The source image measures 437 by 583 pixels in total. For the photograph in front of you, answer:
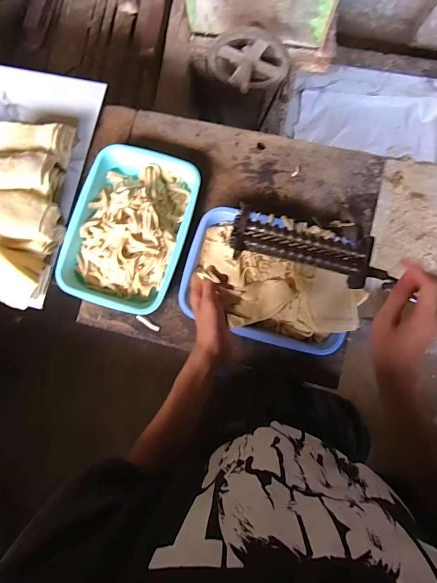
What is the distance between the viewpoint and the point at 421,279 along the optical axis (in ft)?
1.292

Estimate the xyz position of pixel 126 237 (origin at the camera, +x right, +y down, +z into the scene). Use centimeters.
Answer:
(-17.4, -10.2, 66.7)

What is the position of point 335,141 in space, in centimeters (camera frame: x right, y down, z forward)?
(51.7, -66.5, 154.6)

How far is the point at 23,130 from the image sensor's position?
2.309 feet

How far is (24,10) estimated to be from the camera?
45.52 inches

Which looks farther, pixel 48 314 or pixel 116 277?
pixel 48 314

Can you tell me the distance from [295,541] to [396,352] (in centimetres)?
24.8

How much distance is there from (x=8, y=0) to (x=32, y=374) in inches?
60.61

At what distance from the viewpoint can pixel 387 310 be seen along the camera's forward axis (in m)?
0.420

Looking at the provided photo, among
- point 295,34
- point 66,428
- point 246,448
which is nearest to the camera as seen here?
point 246,448

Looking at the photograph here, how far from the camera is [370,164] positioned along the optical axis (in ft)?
2.330

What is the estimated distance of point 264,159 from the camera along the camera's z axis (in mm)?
731

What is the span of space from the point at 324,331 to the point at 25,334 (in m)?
1.537

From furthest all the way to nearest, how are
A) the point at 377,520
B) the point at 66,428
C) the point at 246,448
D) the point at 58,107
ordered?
the point at 66,428
the point at 58,107
the point at 246,448
the point at 377,520

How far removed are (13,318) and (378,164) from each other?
1606 mm

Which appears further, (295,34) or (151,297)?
(295,34)

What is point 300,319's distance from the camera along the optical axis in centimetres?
66.9

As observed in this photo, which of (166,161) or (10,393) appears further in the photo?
(10,393)

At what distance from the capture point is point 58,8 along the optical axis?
3.905ft

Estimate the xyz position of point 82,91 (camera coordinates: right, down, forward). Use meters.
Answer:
(-0.294, -0.434, 0.754)

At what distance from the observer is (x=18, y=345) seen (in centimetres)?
170.3

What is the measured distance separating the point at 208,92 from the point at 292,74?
10.38 inches

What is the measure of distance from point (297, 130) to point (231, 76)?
73.2 cm
